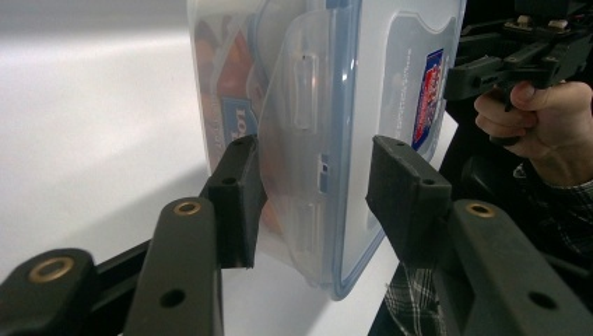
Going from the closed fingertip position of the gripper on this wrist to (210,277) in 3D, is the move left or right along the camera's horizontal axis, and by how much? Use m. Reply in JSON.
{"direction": "left", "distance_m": 0.026}

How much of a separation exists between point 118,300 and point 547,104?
290 mm

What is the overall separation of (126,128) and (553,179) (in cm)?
37.4

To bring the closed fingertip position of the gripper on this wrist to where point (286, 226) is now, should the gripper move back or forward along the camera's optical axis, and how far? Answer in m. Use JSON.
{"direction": "forward", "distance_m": 0.027}

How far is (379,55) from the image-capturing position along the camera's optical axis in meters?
0.131

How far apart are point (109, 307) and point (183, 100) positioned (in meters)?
0.168

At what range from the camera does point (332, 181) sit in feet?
0.376

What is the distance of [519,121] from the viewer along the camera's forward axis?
25.8 centimetres

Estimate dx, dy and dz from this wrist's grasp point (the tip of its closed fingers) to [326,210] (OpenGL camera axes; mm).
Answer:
(2, -15, -10)

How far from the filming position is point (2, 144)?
13.5 cm

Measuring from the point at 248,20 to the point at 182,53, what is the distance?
139 mm

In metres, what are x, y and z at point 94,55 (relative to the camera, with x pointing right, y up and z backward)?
(-0.125, 0.070, -0.186)

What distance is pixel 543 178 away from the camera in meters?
0.308

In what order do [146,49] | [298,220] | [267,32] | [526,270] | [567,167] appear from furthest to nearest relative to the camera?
[567,167] → [146,49] → [298,220] → [267,32] → [526,270]

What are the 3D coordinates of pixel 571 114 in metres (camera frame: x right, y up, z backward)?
(0.214, 0.042, -0.235)

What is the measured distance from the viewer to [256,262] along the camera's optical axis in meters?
0.176

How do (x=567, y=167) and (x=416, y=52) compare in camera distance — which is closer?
(x=416, y=52)

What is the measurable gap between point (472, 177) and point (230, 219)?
1.340 feet

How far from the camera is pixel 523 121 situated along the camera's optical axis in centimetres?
25.7

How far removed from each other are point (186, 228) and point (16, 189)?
0.368 feet

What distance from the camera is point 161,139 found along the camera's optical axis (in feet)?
0.599

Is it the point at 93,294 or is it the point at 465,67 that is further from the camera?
the point at 465,67

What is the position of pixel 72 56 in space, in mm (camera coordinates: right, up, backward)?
(-132, 65, -177)

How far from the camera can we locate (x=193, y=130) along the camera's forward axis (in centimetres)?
20.0

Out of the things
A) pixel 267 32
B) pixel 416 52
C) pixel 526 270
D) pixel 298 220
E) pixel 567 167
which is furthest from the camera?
pixel 567 167

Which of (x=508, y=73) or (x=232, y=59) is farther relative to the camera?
(x=508, y=73)

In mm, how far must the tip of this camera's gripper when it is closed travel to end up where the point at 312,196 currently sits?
15
